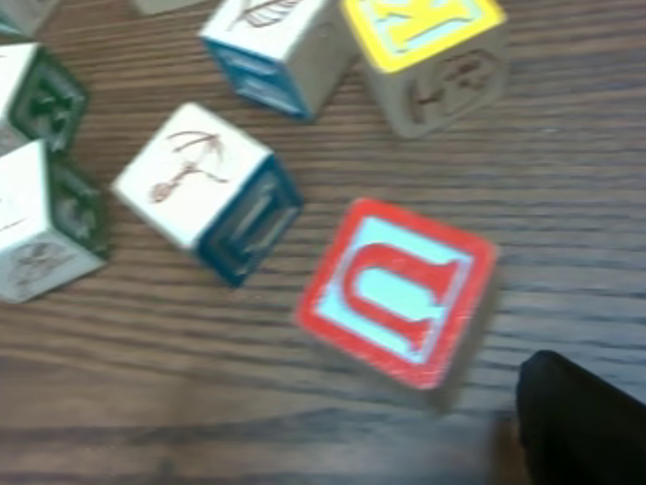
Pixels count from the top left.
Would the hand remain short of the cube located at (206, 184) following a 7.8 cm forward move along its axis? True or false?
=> false
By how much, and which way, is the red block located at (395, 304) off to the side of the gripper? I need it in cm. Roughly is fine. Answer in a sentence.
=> Laterally, the red block located at (395, 304) lies away from the gripper tips by 2 cm right.
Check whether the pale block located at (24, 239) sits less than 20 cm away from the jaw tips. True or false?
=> true
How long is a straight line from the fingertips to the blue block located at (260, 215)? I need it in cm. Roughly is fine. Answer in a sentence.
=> The blue block located at (260, 215) sits 6 cm from the gripper's fingertips.
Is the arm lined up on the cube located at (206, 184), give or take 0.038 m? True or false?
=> true
